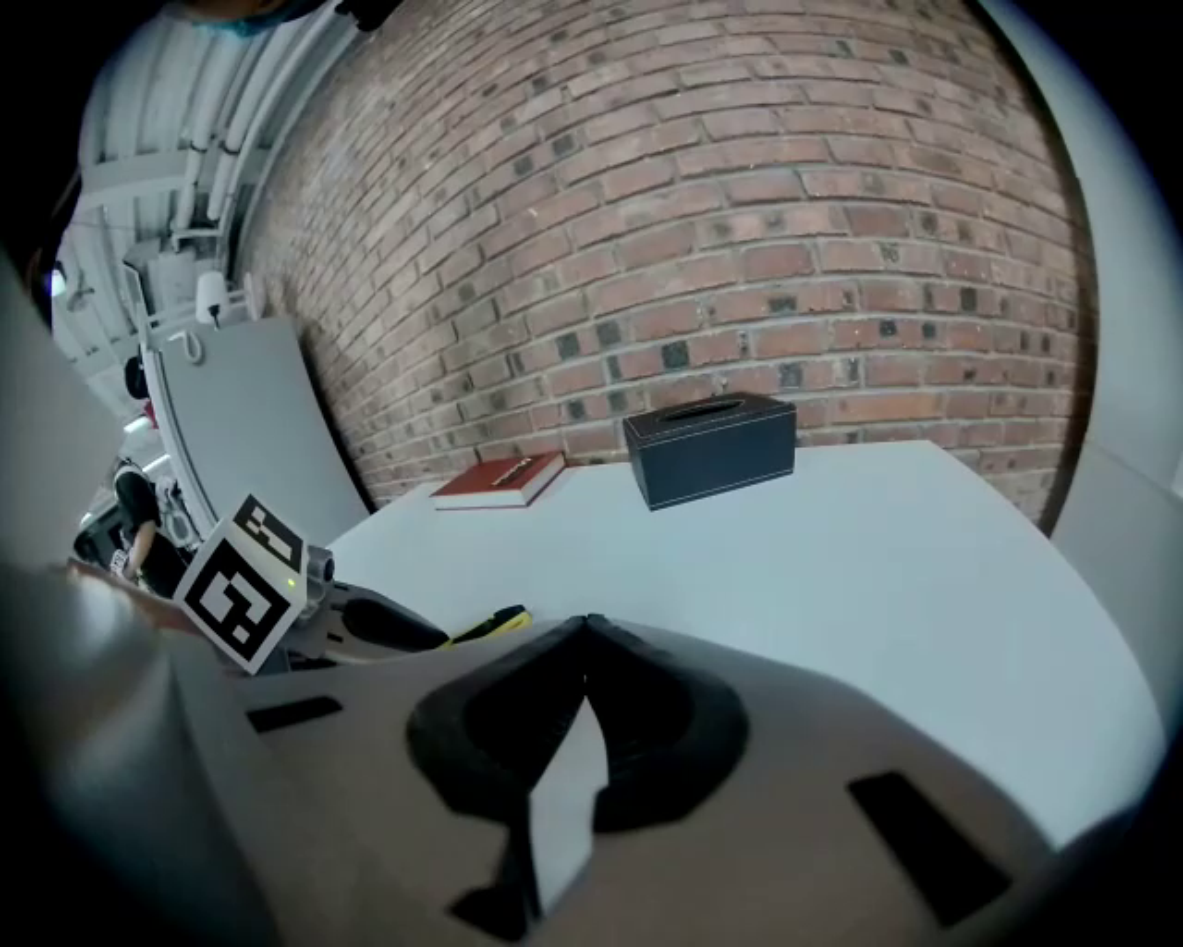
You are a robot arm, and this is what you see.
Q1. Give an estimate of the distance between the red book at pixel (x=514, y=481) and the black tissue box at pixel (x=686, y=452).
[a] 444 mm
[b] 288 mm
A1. [b] 288 mm

